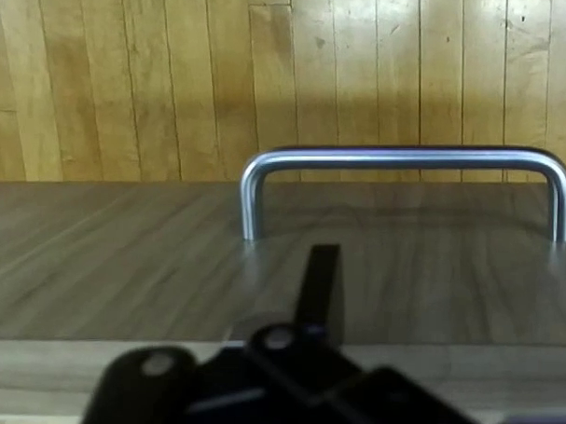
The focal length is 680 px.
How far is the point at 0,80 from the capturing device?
3.427 ft

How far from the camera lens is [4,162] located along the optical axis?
1.082 meters

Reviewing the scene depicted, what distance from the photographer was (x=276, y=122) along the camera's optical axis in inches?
39.35

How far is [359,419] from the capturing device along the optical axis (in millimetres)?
89

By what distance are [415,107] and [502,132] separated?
0.129 m

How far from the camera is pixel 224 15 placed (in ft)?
3.181

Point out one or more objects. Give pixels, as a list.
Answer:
- silver bar handle (406, 158)

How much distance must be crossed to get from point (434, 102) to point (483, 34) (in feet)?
0.373

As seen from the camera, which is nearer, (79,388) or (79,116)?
(79,388)

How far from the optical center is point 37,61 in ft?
3.373

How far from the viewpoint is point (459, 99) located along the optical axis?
0.938 m

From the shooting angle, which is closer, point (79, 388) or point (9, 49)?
point (79, 388)

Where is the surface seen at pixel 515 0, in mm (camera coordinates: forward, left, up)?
(888, -314, 289)

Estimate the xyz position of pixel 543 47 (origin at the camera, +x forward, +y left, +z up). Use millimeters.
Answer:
(896, -357, 228)

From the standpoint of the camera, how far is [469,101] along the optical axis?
93.6 cm

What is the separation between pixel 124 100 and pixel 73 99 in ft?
0.238

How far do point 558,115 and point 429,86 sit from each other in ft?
0.612
